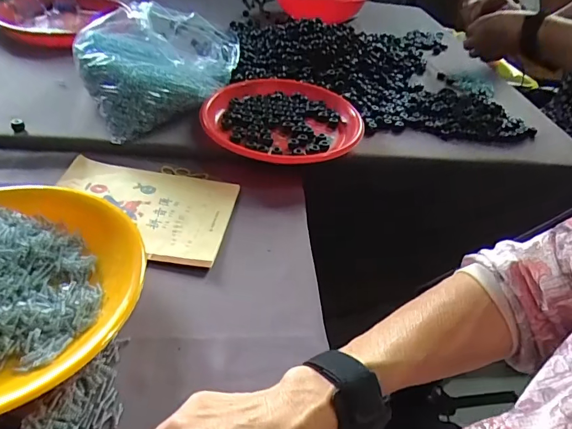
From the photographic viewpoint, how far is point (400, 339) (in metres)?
0.290

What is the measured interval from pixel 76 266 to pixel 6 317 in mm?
71

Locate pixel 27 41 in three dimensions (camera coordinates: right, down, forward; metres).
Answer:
(-0.463, -0.310, 0.749)

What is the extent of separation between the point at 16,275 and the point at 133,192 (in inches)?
6.57

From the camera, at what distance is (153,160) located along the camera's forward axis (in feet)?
1.875

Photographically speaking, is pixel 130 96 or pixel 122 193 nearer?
pixel 122 193

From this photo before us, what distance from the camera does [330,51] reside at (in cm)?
76.5

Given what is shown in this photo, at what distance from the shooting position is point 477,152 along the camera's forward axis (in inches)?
25.04

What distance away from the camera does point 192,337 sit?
366mm

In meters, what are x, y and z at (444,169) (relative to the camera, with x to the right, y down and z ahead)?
(0.240, -0.067, 0.634)

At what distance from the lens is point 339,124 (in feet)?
2.119

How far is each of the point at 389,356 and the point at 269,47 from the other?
0.674 metres

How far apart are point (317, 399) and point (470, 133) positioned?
54.4 centimetres

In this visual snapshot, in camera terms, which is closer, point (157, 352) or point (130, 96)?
point (157, 352)

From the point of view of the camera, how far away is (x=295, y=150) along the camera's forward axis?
564 millimetres

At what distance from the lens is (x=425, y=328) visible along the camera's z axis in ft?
0.966

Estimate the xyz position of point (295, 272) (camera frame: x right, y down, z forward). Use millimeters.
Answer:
(9, 60, 430)

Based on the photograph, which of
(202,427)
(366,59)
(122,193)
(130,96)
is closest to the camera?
(202,427)

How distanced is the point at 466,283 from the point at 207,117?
1.341 feet

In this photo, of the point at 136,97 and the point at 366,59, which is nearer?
the point at 136,97

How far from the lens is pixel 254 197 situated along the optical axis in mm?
537

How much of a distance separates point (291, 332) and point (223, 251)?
11.7 cm

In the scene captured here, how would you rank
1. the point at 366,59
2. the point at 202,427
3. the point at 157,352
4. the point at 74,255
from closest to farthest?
the point at 202,427
the point at 157,352
the point at 74,255
the point at 366,59
